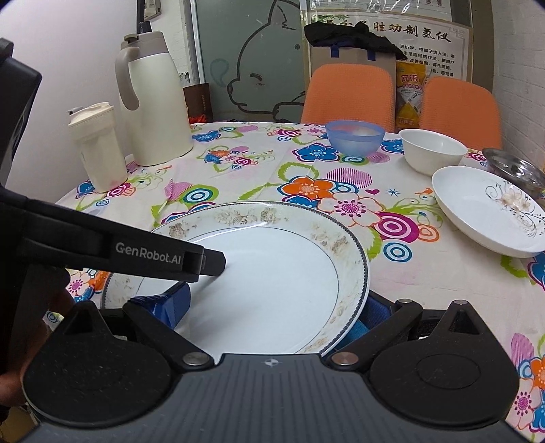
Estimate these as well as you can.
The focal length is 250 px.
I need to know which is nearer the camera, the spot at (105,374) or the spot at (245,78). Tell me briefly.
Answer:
The spot at (105,374), by the look of it.
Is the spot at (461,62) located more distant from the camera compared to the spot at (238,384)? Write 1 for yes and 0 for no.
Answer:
1
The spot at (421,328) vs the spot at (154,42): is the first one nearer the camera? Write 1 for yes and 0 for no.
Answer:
1
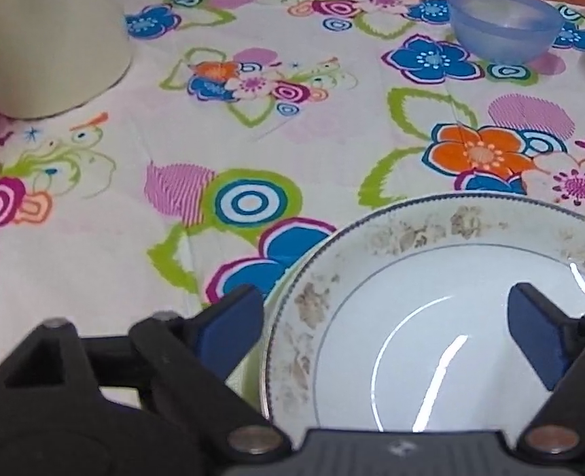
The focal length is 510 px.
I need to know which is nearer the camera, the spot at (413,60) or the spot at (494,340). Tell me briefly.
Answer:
The spot at (494,340), by the look of it.
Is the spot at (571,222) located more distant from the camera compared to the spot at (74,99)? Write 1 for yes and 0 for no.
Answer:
0
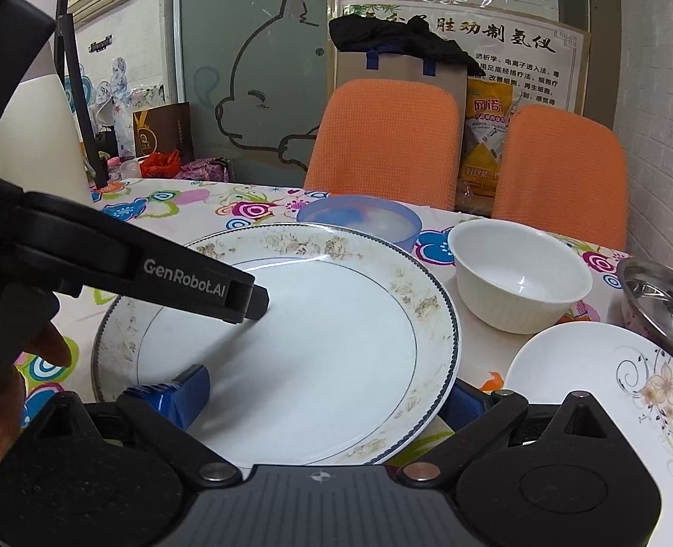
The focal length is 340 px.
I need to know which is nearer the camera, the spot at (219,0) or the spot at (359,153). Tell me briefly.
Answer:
The spot at (359,153), by the look of it.
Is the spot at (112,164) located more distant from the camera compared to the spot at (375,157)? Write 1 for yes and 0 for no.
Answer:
1
